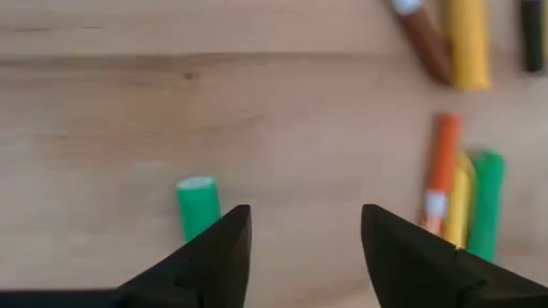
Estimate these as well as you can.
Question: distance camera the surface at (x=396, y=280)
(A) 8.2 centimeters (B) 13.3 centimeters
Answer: A

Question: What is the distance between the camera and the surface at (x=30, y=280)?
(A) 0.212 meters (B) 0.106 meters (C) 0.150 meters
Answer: C

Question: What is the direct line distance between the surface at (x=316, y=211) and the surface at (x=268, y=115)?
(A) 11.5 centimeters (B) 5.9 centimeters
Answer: B

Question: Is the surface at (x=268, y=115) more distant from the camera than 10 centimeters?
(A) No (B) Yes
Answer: B

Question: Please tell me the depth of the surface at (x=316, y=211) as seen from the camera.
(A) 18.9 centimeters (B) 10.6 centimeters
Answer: A

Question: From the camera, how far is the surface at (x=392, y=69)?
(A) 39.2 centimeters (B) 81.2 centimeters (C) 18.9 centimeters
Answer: C

